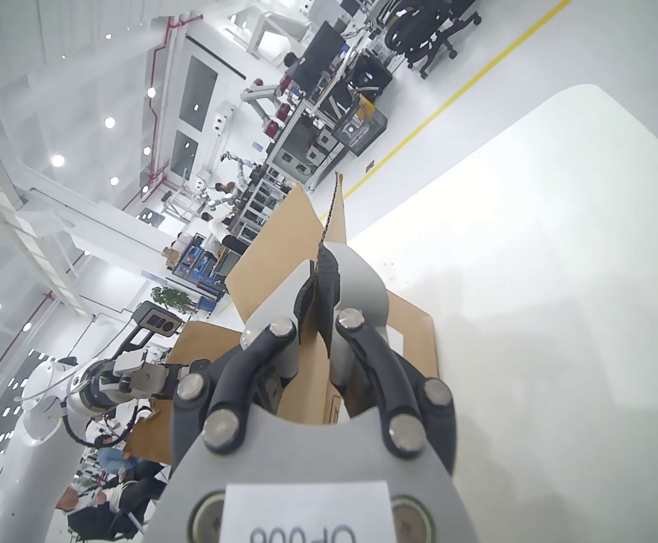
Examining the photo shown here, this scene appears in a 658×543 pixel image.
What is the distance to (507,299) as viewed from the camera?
0.864ft

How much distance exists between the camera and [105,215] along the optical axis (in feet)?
13.83

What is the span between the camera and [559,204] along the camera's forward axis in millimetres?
254

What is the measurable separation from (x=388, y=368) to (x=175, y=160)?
7142 mm

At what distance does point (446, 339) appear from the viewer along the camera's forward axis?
12.00 inches

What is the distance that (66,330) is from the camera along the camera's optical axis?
498.4 centimetres

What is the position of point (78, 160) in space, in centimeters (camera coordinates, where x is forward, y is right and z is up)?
(384.0, -384.1, 172.9)

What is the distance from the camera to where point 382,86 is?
3453 millimetres

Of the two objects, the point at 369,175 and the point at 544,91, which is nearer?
the point at 544,91

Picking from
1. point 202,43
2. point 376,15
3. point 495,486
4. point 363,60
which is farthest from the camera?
point 202,43

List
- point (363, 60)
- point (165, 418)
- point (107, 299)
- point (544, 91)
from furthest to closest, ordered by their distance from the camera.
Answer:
1. point (107, 299)
2. point (363, 60)
3. point (544, 91)
4. point (165, 418)

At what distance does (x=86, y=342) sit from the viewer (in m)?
4.88

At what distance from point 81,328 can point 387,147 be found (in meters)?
6.77

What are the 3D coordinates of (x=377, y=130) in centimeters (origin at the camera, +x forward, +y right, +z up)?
(270.7, 70.1, 152.5)

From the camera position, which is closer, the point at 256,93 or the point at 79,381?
the point at 79,381

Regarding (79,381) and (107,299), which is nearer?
(79,381)

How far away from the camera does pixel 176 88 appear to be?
4.77 metres

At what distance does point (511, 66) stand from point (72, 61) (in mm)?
4389

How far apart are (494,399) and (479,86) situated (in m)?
2.10

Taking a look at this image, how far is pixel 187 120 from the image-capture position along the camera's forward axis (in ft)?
17.58

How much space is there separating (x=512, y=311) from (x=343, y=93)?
11.131ft

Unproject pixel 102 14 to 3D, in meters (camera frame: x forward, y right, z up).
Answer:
(2.469, -2.418, 2.898)

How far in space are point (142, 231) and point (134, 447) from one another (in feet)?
16.78
